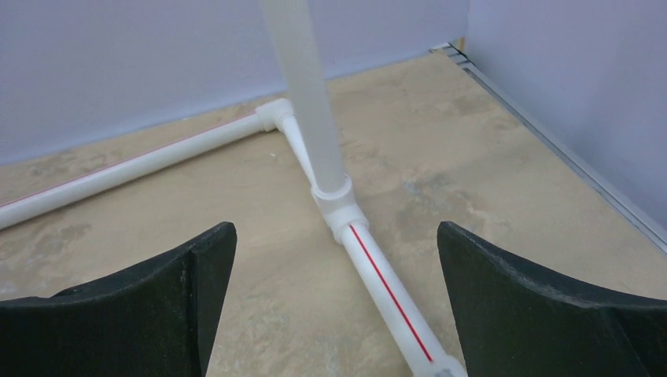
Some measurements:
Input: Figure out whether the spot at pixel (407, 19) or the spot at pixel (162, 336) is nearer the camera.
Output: the spot at pixel (162, 336)
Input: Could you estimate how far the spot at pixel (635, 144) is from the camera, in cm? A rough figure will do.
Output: 32 centimetres
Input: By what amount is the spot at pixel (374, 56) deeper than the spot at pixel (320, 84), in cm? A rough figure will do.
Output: 33 centimetres
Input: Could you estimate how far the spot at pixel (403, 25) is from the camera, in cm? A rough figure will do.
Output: 53 centimetres
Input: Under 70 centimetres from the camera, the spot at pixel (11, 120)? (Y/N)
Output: Y
